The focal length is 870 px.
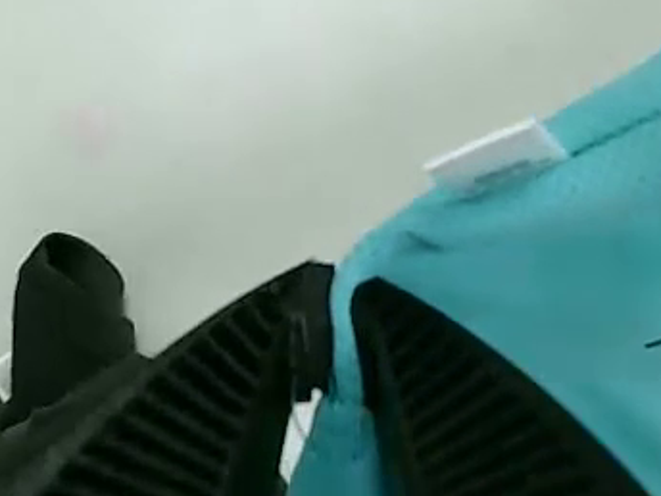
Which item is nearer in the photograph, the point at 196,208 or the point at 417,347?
the point at 417,347

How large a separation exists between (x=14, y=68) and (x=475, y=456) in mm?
338

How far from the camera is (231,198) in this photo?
32.5 centimetres

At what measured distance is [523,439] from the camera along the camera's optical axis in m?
0.095

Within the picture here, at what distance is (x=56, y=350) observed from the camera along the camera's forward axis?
12.29 inches

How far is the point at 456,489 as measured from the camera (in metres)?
0.090

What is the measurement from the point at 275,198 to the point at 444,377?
21.6cm

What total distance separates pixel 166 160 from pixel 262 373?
0.793 feet

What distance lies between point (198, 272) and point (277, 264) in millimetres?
33

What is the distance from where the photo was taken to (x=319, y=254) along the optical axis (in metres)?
0.308

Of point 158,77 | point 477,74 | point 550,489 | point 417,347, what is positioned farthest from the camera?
point 158,77

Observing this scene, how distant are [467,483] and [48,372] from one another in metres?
0.250

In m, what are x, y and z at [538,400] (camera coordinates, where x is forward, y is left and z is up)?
(0.100, -0.024, -0.017)

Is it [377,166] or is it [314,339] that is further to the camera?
[377,166]

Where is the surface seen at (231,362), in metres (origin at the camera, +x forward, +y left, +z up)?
(0.110, 0.012, -0.014)

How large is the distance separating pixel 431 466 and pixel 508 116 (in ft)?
0.675

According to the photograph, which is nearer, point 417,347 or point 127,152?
point 417,347

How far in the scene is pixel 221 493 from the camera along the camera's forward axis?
0.091 m

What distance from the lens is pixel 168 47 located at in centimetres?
34.5

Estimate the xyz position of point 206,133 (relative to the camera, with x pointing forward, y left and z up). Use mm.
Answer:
(333, 47, 44)

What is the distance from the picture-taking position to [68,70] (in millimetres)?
366

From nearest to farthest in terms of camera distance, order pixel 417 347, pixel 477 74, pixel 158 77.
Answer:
pixel 417 347, pixel 477 74, pixel 158 77

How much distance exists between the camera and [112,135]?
35.4 cm
